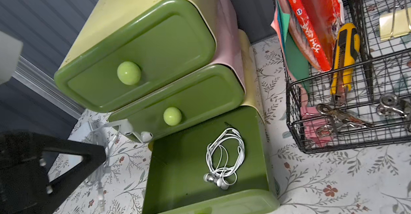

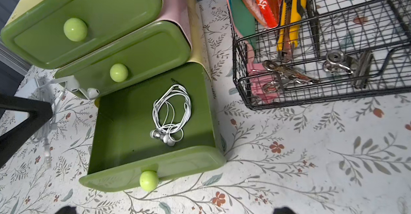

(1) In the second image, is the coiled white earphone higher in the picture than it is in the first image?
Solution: yes
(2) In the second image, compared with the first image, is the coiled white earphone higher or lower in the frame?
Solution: higher
